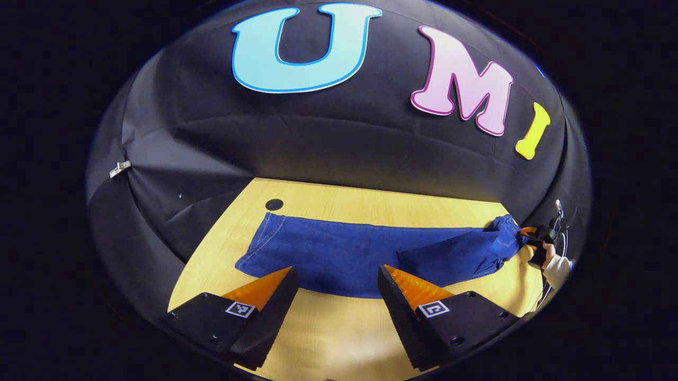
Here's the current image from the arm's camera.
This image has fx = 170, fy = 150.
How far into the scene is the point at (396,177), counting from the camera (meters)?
0.472 meters.
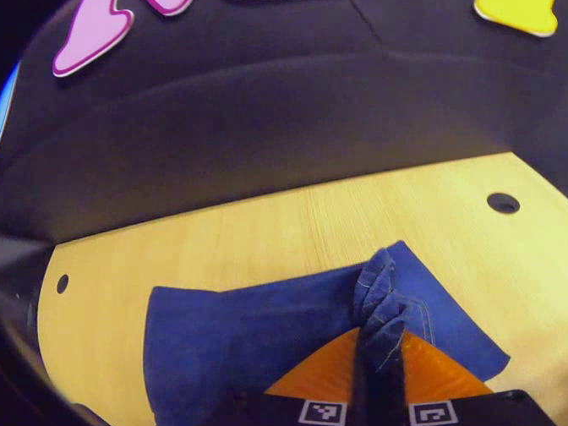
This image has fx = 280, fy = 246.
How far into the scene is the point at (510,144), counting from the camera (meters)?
0.320 meters.
